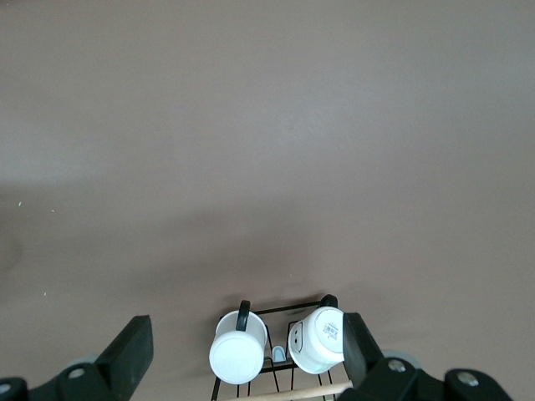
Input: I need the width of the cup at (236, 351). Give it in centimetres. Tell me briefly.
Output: From the image, the width of the cup at (236, 351) is estimated at 8.4 cm.
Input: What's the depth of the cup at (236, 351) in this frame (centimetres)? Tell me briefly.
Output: From the lens, the cup at (236, 351) is about 51.4 cm away.
